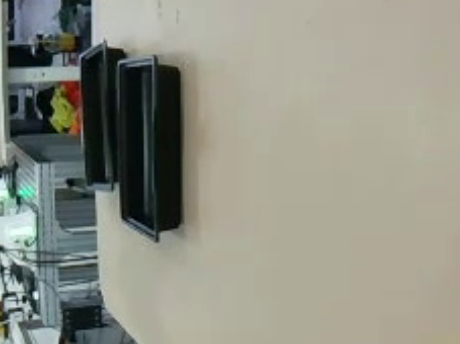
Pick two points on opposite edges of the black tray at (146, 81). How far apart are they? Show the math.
Physical size ~ 19.4 cm
Opposite edges: (149, 57), (149, 237)
Apparent size = 237 - 57 = 180 px
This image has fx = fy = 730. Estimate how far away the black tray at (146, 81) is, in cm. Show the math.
Distance from the camera = focal length * physical size / apparent size = 730 * 19.4 / 180 = 78.7 cm
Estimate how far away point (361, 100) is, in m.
0.444
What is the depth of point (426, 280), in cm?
39.7
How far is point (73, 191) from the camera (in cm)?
298.7
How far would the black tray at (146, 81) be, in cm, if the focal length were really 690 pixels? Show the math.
Distance from the camera = focal length * physical size / apparent size = 690 * 19.4 / 180 = 74.4 cm
